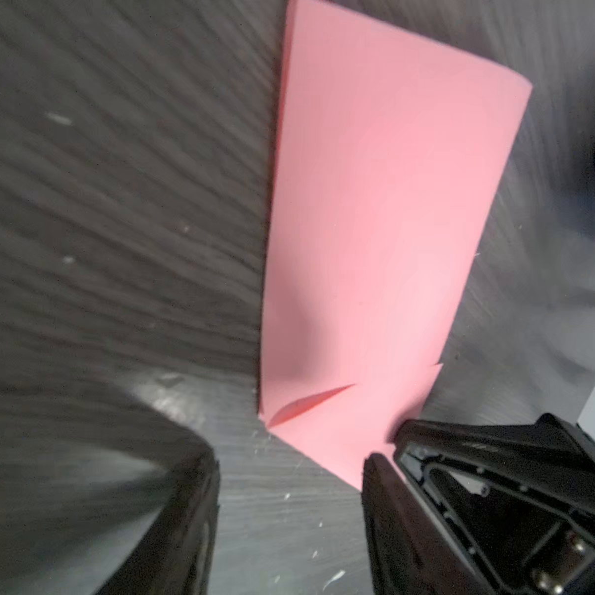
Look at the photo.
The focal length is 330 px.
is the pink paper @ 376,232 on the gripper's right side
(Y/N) Y
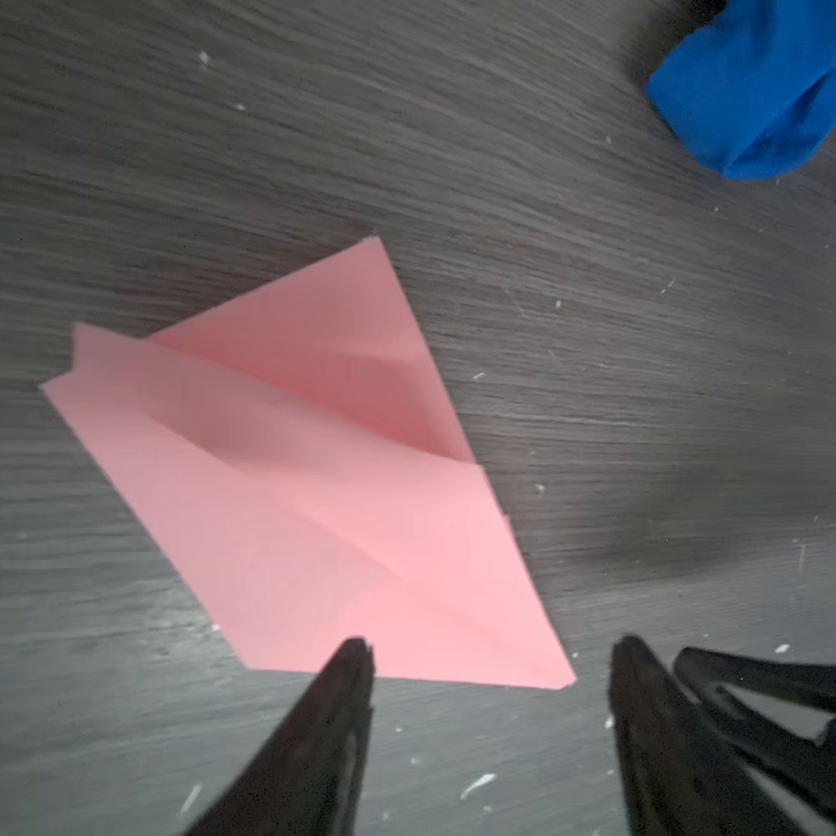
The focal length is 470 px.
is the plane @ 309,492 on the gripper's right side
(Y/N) N
